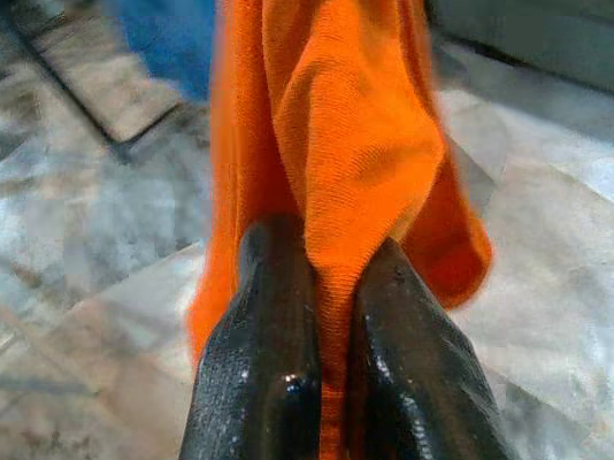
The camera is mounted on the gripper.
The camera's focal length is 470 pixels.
1. Quick one: depth of the orange cloth at (321,116), in inches? (Use "NOT_FOUND" if it's out of view.)
approx. 2.9 inches
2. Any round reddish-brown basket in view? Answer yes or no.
no
3. Estimate the camera's range to point (335,391). I need it in inches.
approx. 2.7 inches
